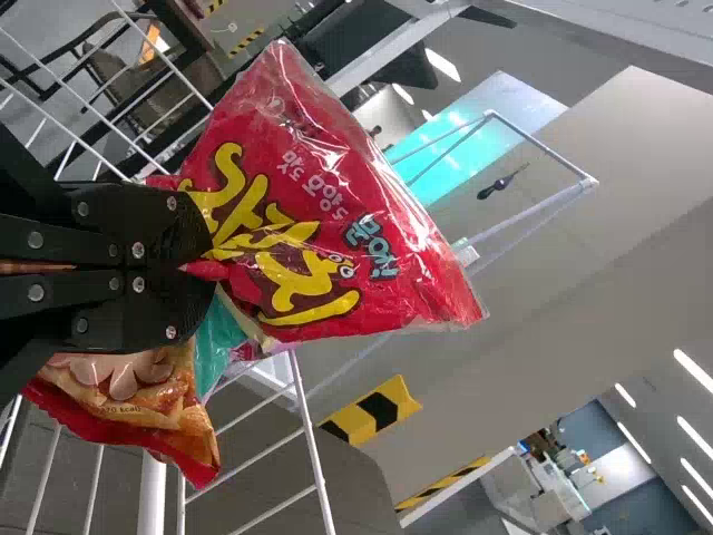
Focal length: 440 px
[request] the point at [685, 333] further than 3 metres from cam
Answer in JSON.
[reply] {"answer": false}
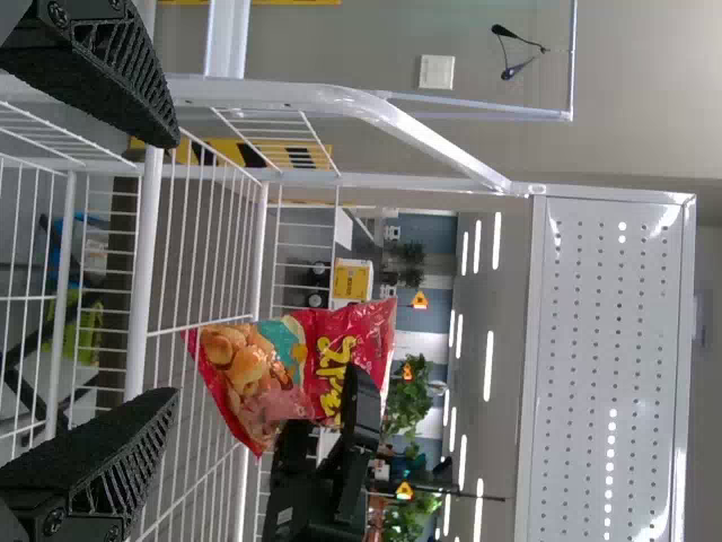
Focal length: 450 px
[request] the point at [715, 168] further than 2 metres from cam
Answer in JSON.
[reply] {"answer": false}
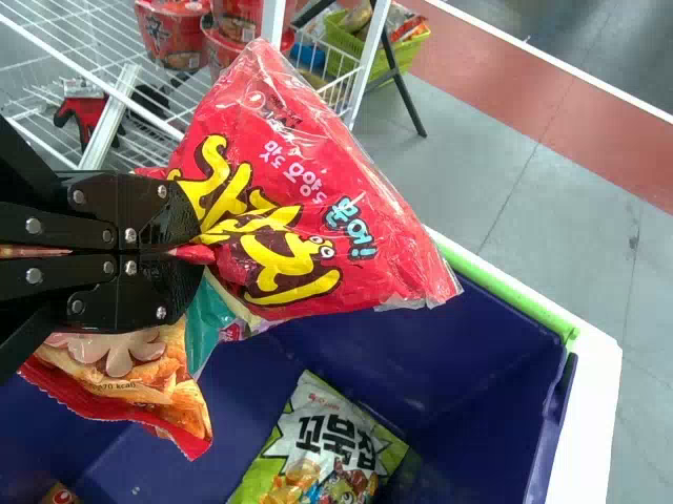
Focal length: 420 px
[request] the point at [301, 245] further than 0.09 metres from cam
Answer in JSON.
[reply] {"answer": true}
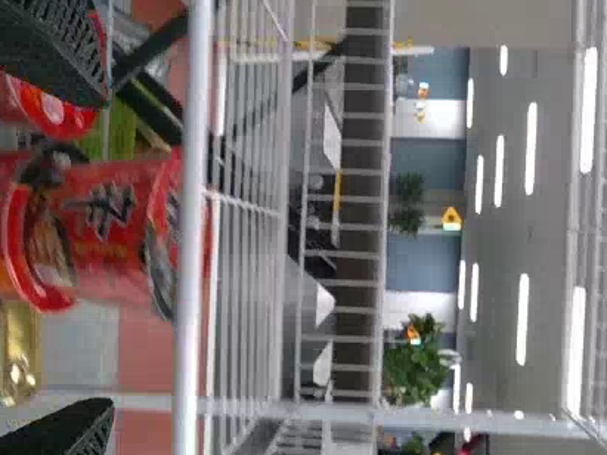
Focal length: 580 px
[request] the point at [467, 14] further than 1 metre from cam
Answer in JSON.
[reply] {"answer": true}
